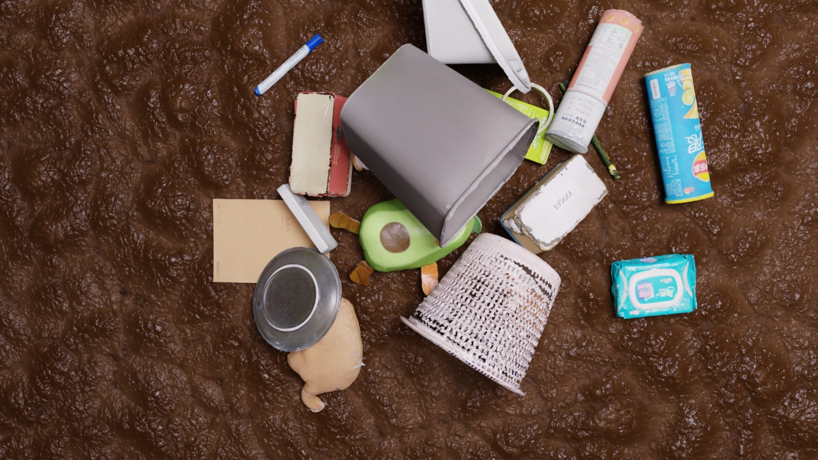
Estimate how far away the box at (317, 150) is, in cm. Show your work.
Edges: (327, 92), (318, 197)
Real size across the line of sight ≈ 17.3 cm
Size in the image = √((327 - 318)² + (197 - 92)²) = 105 px
Focal length ≈ 590 px
Depth = focal length · real size / size in the image = 590 · 17.3 / 105 = 97.2 cm
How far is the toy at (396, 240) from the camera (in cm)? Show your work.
Edges: (329, 216), (469, 237)
Real size across the line of sight ≈ 23.5 cm
Size in the image = √((469 - 329)² + (237 - 216)²) = 142 px
Depth = focal length · real size / size in the image = 590 · 23.5 / 142 = 97.6 cm
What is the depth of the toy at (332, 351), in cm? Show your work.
Edges: (343, 298), (315, 412)
Real size across the line of sight ≈ 20.5 cm
Size in the image = √((343 - 315)² + (412 - 298)²) = 117 px
Depth = focal length · real size / size in the image = 590 · 20.5 / 117 = 103.4 cm
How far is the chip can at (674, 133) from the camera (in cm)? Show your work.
Edges: (666, 67), (689, 201)
Real size across the line of sight ≈ 21.6 cm
Size in the image = √((689 - 666)² + (201 - 67)²) = 136 px
Depth = focal length · real size / size in the image = 590 · 21.6 / 136 = 93.7 cm
